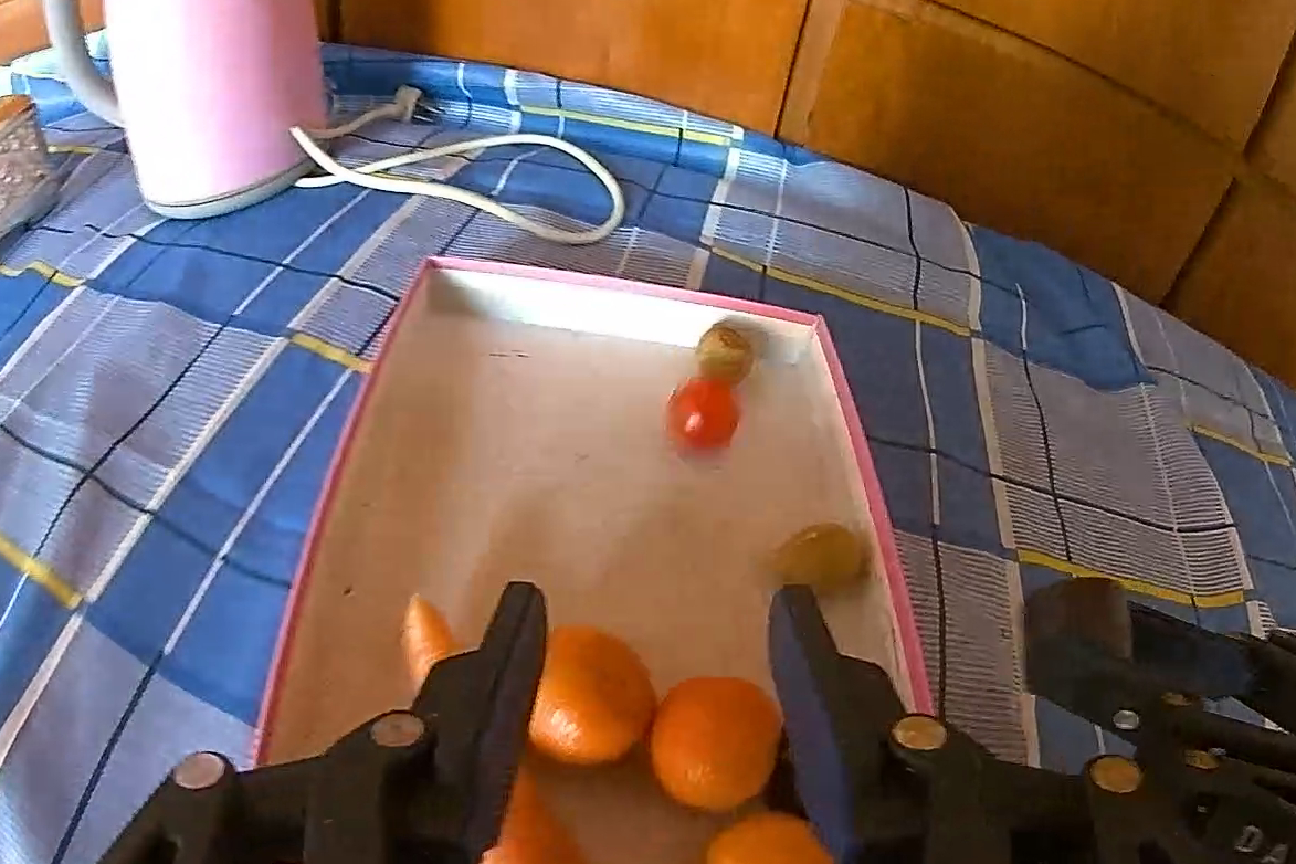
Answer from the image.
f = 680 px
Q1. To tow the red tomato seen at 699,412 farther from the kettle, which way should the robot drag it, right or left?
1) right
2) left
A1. 1

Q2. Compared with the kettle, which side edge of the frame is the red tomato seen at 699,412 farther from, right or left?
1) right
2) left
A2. 2

